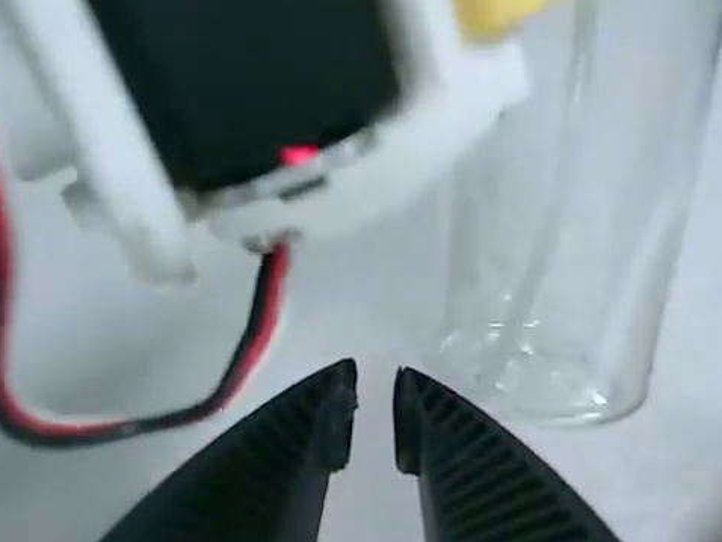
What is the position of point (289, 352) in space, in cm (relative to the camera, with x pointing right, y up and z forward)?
(-3.2, -3.6, 30.3)

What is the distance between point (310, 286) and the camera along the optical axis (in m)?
0.329

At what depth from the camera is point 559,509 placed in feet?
0.297

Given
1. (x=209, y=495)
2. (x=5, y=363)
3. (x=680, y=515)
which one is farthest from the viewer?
(x=5, y=363)

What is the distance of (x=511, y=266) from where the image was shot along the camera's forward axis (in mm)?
316

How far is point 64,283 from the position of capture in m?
0.358

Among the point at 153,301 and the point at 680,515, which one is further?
the point at 153,301

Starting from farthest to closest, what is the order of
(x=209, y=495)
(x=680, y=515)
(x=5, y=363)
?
(x=5, y=363) > (x=680, y=515) > (x=209, y=495)

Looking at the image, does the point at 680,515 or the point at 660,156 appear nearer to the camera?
the point at 680,515

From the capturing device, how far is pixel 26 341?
33.2 centimetres

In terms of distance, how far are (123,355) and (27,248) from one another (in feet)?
0.359

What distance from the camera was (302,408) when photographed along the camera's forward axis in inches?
4.80

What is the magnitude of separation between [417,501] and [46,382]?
17.7 cm

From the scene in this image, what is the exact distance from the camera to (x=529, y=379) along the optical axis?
0.893ft

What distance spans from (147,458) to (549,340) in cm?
17.0

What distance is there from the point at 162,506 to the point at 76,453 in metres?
0.214

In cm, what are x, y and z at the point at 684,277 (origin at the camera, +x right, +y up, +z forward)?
(14.4, -0.3, 29.5)

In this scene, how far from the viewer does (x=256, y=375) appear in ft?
0.974

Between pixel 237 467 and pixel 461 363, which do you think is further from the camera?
pixel 461 363

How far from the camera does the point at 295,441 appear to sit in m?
0.112

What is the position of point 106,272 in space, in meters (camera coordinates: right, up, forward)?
(-0.130, -0.001, 0.359)

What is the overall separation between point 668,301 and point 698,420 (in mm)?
59

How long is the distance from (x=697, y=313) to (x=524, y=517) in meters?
0.226
